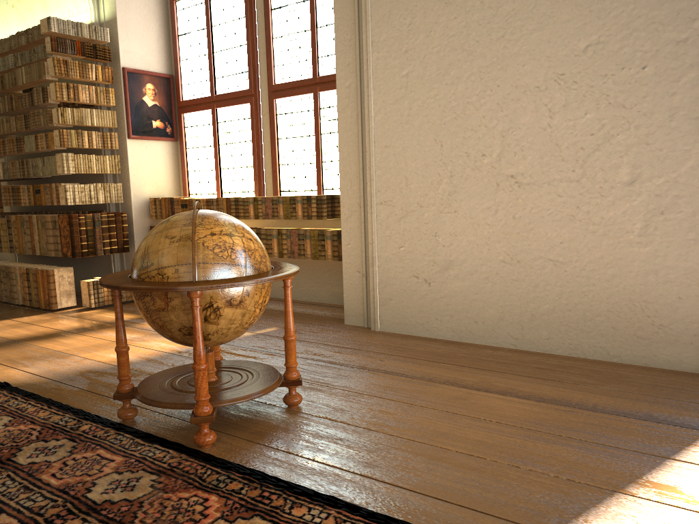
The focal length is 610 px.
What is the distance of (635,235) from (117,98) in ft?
23.7

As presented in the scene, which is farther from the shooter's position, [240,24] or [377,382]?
[240,24]

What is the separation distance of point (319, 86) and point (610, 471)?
5.85 meters

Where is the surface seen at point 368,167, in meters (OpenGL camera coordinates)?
(0.20, 1.09, -6.21)

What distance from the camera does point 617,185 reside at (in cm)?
483

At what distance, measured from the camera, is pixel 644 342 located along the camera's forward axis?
486cm

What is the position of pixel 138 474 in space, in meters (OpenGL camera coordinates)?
(-1.12, -1.06, -3.21)

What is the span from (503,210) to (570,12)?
1.68 metres

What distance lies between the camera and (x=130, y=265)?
9.09 metres

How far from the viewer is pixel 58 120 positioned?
7954 millimetres

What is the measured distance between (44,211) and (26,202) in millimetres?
592

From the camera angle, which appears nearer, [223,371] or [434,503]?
[434,503]

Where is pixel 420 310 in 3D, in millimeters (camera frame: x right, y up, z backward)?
(708, -368, -6069)

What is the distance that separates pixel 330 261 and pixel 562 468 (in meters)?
5.11

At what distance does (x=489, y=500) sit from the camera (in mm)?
2875

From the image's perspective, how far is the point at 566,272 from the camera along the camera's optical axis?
515cm

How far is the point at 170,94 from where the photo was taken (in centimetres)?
929

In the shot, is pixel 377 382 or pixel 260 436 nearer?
pixel 260 436

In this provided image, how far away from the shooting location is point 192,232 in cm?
360

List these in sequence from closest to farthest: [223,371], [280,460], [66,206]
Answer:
[280,460], [223,371], [66,206]

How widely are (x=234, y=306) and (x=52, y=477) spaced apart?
1332 mm

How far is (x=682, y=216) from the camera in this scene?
4.58 m

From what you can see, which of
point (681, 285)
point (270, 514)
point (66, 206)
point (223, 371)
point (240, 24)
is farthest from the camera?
point (66, 206)
